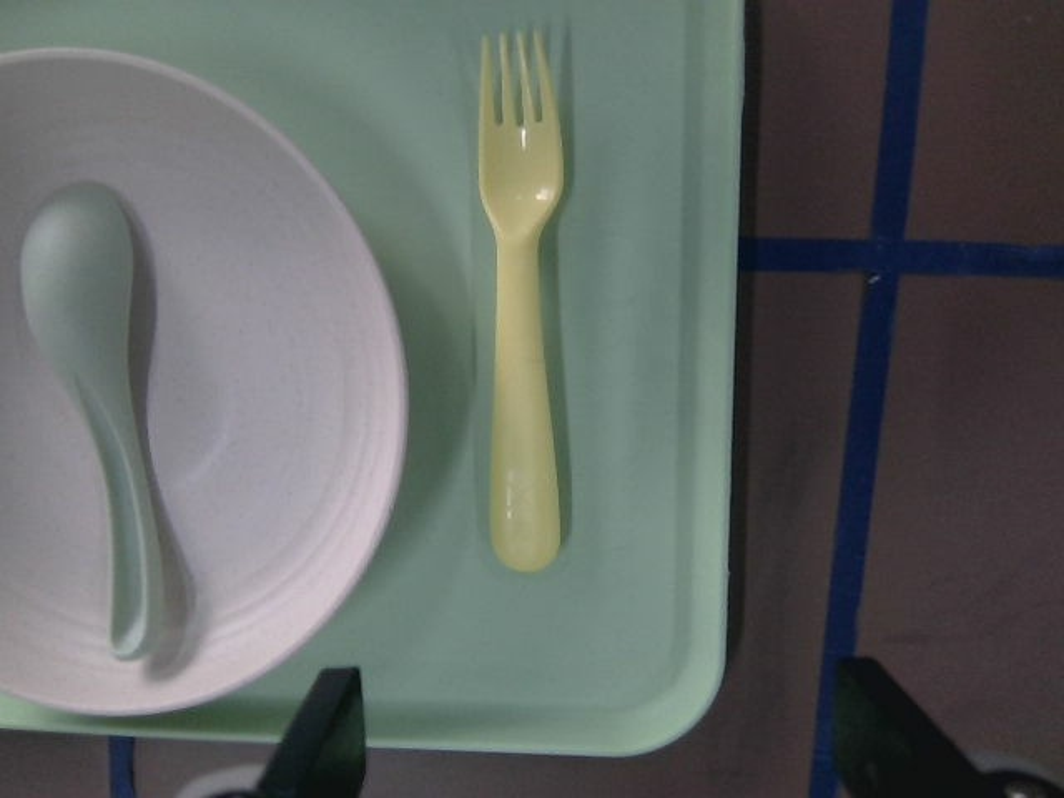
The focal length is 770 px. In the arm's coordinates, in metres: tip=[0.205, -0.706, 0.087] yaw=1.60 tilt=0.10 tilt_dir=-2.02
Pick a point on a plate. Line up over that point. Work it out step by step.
Plate: at (268, 373)
Where the gripper would land: (600, 571)
Offset right in the image ≈ -0.100 m
Offset up in the image ≈ 0.064 m
Image right, in the arm's axes = (cos(yaw), sin(yaw)) = (cos(1.60), sin(1.60)) = (-0.029, 1.000)
Image up, in the arm's axes = (-sin(yaw), cos(yaw)) = (-1.000, -0.029)
Move = offset right * image right + offset up * image up = -0.100 * (-0.029, 1.000) + 0.064 * (-1.000, -0.029) = (-0.061, -0.102) m
Goal = tip + move = (0.205, -0.706) + (-0.061, -0.102) = (0.144, -0.808) m
Distance to move = sqrt((-0.061)^2 + (-0.102)^2) = 0.119 m
Lined up to begin with (within 0.02 m)? 0.119 >= 0.02, so no
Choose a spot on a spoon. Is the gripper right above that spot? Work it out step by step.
Spoon: at (78, 241)
Where the gripper would land: (600, 571)
Offset right in the image ≈ -0.150 m
Offset up in the image ≈ 0.103 m
Image right, in the arm's axes = (cos(yaw), sin(yaw)) = (cos(1.60), sin(1.60)) = (-0.029, 1.000)
Image up, in the arm's axes = (-sin(yaw), cos(yaw)) = (-1.000, -0.029)
Move = offset right * image right + offset up * image up = -0.150 * (-0.029, 1.000) + 0.103 * (-1.000, -0.029) = (-0.099, -0.153) m
Goal = tip + move = (0.205, -0.706) + (-0.099, -0.153) = (0.106, -0.859) m
Distance to move = sqrt((-0.099)^2 + (-0.153)^2) = 0.182 m
Lined up (within 0.02 m)? 0.182 >= 0.02, so no
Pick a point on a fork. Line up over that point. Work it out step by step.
Fork: at (519, 142)
Where the gripper would land: (600, 571)
Offset right in the image ≈ -0.020 m
Offset up in the image ≈ 0.129 m
Image right, in the arm's axes = (cos(yaw), sin(yaw)) = (cos(1.60), sin(1.60)) = (-0.029, 1.000)
Image up, in the arm's axes = (-sin(yaw), cos(yaw)) = (-1.000, -0.029)
Move = offset right * image right + offset up * image up = -0.020 * (-0.029, 1.000) + 0.129 * (-1.000, -0.029) = (-0.128, -0.024) m
Goal = tip + move = (0.205, -0.706) + (-0.128, -0.024) = (0.077, -0.730) m
Distance to move = sqrt((-0.128)^2 + (-0.024)^2) = 0.130 m
Lined up to begin with (within 0.02 m)? 0.130 >= 0.02, so no
